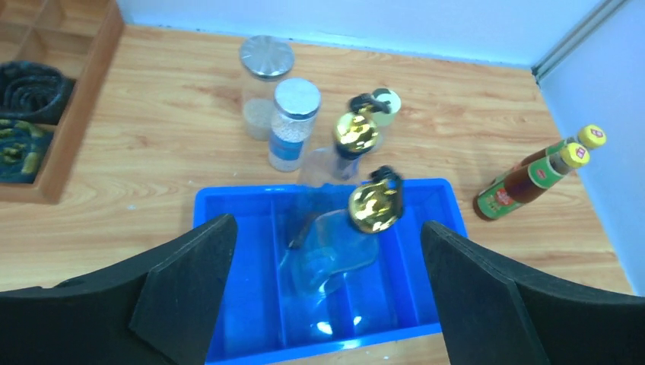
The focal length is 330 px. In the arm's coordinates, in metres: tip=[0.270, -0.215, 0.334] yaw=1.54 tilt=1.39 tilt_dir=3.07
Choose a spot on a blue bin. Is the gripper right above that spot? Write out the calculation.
Blue bin: pixel (262, 319)
Going straight down, the gripper lands at: (272, 316)
Gap right in the picture ≈ -0.011 m
Gap up in the picture ≈ -0.004 m
Picture right, in the arm's axes = (cos(yaw), sin(yaw)) = (cos(1.54), sin(1.54)) = (0.031, 1.000)
Picture up, in the arm's axes = (-sin(yaw), cos(yaw)) = (-1.000, 0.031)
Move = gap right × picture right + gap up × picture up = -0.011 × (0.031, 1.000) + (-0.004) × (-1.000, 0.031) = (0.004, -0.011) m
Target = tip + move = (0.270, -0.215) + (0.004, -0.011) = (0.274, -0.226) m
Length of the move = √(0.004² + (-0.011)²) = 0.012 m
Lined up (within 0.02 m)? 0.012 < 0.02, so yes
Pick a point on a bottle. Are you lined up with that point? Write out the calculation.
Bottle: pixel (525, 184)
Going straight down, the gripper lands at: (272, 316)
Gap right in the picture ≈ 0.333 m
Gap up in the picture ≈ 0.179 m
Picture right, in the arm's axes = (cos(yaw), sin(yaw)) = (cos(1.54), sin(1.54)) = (0.031, 1.000)
Picture up, in the arm's axes = (-sin(yaw), cos(yaw)) = (-1.000, 0.031)
Move = gap right × picture right + gap up × picture up = 0.333 × (0.031, 1.000) + 0.179 × (-1.000, 0.031) = (-0.169, 0.339) m
Target = tip + move = (0.270, -0.215) + (-0.169, 0.339) = (0.101, 0.124) m
Length of the move = √((-0.169)² + 0.339²) = 0.379 m
Lined up (within 0.02 m)? 0.379 ≥ 0.02, so no
